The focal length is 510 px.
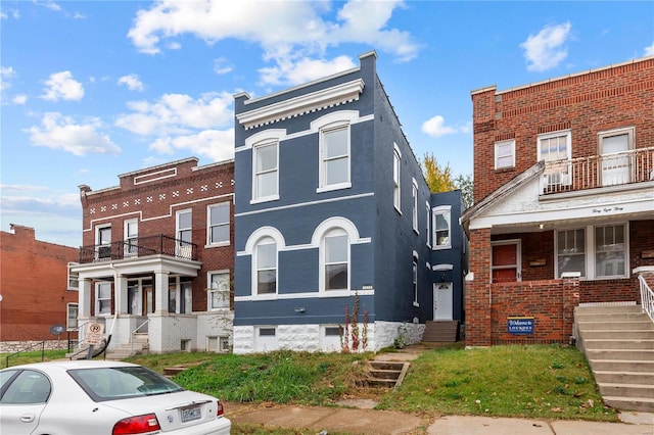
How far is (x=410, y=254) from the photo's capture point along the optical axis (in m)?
19.5

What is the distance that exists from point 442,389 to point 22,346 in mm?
26729

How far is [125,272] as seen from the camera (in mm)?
21359

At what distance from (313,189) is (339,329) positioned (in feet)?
14.6

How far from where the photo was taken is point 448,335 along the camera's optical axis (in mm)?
19406

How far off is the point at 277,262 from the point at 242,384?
5355 mm

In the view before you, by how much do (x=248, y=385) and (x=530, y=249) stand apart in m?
8.90

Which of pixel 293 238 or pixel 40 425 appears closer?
pixel 40 425

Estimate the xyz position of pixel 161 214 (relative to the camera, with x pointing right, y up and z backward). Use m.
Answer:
(-7.43, 0.12, -22.83)

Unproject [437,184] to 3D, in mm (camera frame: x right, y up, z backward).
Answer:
(7895, 2365, -36094)

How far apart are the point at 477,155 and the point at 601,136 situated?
345 centimetres

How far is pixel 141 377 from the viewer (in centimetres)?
629

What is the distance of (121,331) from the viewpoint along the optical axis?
68.6 ft

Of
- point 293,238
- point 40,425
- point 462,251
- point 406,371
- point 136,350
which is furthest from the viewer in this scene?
point 462,251

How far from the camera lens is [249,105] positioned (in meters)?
17.7

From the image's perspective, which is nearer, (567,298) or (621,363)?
(621,363)

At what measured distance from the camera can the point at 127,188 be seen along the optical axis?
24.1m

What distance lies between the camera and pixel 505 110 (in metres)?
15.8

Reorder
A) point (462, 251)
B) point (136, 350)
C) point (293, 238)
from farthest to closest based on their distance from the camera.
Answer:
point (462, 251) → point (136, 350) → point (293, 238)

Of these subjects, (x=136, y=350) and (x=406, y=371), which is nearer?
(x=406, y=371)

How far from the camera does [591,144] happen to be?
47.4ft

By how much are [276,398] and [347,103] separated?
9270mm

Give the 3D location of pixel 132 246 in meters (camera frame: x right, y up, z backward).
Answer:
(-8.85, -1.32, -23.05)
